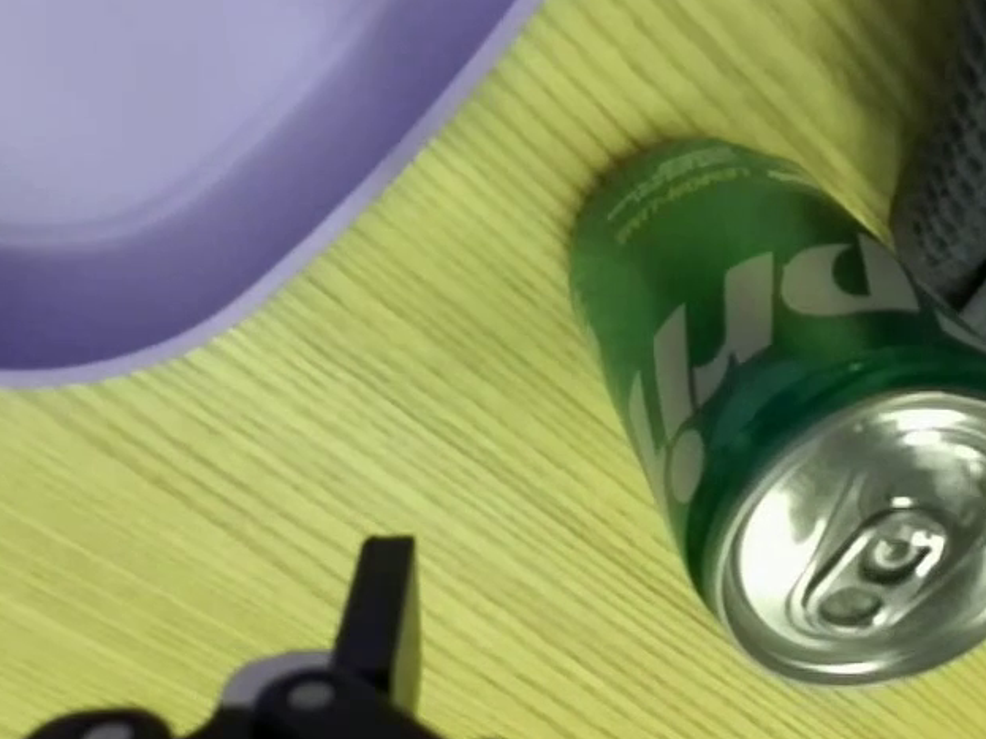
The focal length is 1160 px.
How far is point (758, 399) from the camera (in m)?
0.172
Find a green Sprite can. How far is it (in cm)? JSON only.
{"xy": [850, 445], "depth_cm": 16.4}
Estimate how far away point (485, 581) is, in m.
0.296
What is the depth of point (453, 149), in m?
0.234
